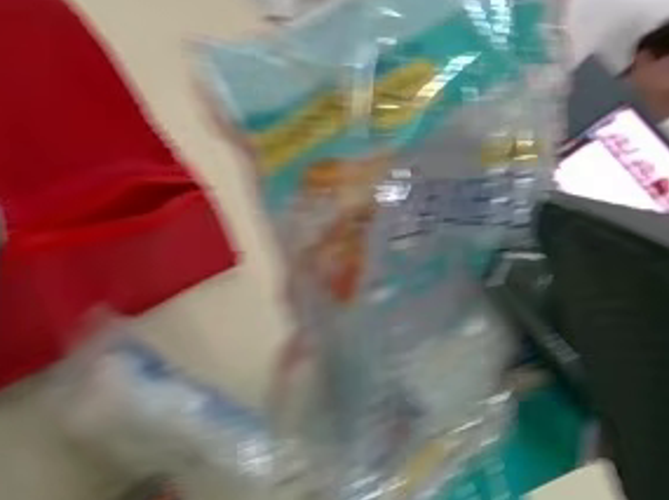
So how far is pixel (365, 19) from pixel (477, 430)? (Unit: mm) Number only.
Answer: 56
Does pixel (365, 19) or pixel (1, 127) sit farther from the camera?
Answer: pixel (1, 127)
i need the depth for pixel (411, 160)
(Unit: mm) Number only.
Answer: 118
